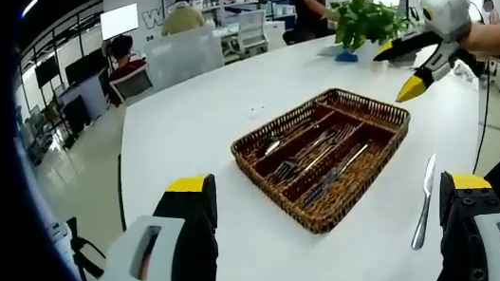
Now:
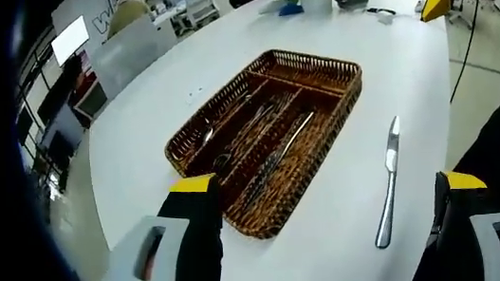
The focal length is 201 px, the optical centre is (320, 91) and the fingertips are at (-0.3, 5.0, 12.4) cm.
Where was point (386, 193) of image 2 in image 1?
[422, 208]
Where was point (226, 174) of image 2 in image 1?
[291, 178]
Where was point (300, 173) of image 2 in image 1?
[358, 185]
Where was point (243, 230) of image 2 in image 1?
[302, 222]
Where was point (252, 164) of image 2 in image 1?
[315, 174]
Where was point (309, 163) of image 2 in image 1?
[366, 179]
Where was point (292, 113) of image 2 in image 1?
[351, 141]
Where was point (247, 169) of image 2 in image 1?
[310, 177]
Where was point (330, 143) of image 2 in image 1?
[382, 168]
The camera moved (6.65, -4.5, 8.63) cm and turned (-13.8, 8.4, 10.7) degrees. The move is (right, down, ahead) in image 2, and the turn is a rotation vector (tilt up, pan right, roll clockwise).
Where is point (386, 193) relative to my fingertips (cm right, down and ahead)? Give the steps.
In image 1: (422, 208)
Lens distortion: too large to triangulate
Depth ≈ 24.4 cm
Right of the camera ≈ 9.2 cm
Down from the camera ≈ 14.2 cm
From the fingertips = (right, down, depth) − fingertips = (9.2, 14.2, 24.4) − (-0.3, 5.0, 12.4) = (9.5, 9.2, 12.0) cm
Between the fingers? no
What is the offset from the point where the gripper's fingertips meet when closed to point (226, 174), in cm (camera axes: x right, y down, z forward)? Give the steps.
In image 1: (291, 178)
Lens distortion: too large to triangulate
Depth ≈ 28.5 cm
Right of the camera ≈ -15.7 cm
Down from the camera ≈ 13.6 cm
From the fingertips = (right, down, depth) − fingertips = (-15.7, 13.6, 28.5) − (-0.3, 5.0, 12.4) = (-15.4, 8.6, 16.1) cm
Between the fingers? no
